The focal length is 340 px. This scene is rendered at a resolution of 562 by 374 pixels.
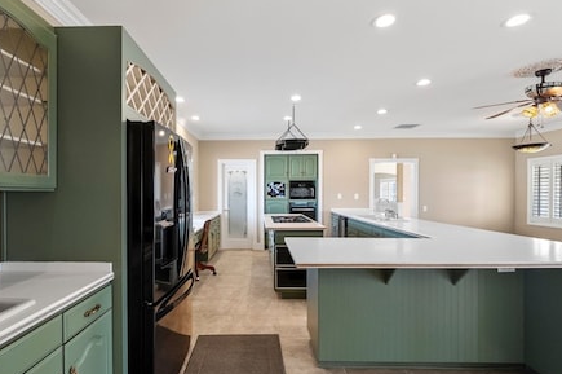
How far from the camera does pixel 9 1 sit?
1405 mm

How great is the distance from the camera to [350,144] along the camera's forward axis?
769 cm

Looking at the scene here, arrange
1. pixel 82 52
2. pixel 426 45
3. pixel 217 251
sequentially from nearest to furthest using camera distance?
pixel 82 52 < pixel 426 45 < pixel 217 251

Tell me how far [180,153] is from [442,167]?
22.9 feet

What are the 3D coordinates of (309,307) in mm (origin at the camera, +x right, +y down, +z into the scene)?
(232, 1053, 3011)

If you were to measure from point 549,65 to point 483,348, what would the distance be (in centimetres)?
279

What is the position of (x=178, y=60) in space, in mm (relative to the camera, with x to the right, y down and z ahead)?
(-977, -1194, 3151)

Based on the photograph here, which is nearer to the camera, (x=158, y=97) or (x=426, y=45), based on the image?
(x=158, y=97)

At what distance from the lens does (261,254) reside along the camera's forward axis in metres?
7.06

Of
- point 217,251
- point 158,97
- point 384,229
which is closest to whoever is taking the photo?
point 158,97

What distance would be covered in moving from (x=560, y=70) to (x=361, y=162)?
413 centimetres

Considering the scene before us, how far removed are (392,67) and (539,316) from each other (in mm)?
2447

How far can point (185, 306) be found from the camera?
7.97 ft

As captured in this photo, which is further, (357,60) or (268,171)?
(268,171)

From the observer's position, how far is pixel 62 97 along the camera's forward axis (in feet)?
5.81

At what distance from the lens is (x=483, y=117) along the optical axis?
607 cm

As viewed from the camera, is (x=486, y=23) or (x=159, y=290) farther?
(x=486, y=23)

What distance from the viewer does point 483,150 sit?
25.8ft

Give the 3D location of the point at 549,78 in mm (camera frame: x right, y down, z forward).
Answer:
(3056, -1244, 4235)

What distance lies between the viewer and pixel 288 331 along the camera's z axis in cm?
323

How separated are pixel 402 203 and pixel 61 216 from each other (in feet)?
24.4

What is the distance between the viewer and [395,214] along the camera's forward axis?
4.99 meters

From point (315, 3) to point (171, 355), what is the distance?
2.49 m
